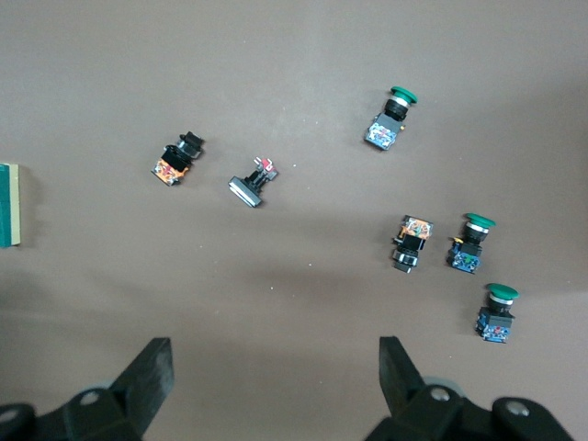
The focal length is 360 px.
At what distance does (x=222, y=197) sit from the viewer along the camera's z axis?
51.0cm

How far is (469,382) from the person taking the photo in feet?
1.78

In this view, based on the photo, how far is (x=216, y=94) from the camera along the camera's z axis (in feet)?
1.59

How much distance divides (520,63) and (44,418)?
0.58m

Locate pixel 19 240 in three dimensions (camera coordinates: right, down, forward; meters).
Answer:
(-0.418, 0.028, 0.532)

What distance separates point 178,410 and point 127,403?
538 mm

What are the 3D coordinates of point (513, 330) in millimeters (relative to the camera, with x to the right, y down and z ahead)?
(322, 161, 524)

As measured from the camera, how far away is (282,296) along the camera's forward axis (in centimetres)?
53.1

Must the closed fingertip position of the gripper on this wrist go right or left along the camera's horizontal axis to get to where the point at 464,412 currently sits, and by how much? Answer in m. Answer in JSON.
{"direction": "right", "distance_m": 0.059}

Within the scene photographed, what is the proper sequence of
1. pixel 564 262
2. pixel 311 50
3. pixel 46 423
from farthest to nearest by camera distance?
pixel 564 262, pixel 311 50, pixel 46 423

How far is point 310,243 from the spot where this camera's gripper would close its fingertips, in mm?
354

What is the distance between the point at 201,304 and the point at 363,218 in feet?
0.90

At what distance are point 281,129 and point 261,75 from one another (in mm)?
76

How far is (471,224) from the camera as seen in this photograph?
0.48 m

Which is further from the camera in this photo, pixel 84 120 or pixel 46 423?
pixel 84 120

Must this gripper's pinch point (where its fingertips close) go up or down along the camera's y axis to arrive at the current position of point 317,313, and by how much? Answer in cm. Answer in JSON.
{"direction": "down", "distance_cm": 7.8}

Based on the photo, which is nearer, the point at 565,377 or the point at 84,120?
the point at 84,120

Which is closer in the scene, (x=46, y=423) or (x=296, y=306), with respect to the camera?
(x=46, y=423)

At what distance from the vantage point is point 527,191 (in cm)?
49.0

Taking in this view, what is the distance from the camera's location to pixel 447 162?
0.49 metres

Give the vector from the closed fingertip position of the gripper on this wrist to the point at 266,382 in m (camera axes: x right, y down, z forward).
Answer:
(-0.035, 0.193, 0.392)

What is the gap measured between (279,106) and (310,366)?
0.39m

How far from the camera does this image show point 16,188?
514mm

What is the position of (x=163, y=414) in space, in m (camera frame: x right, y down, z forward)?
(-0.215, 0.314, 0.573)

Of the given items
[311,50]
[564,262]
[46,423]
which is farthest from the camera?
[564,262]

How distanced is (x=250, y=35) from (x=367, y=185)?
25.7cm

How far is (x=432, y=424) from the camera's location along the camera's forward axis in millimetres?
89
